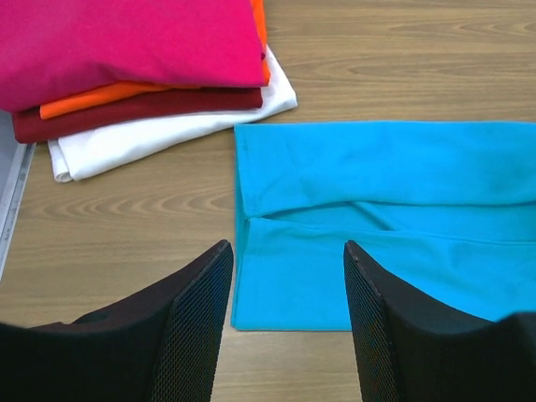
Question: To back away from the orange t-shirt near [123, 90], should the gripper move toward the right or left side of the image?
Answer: right

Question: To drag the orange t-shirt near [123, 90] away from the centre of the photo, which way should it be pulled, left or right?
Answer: left

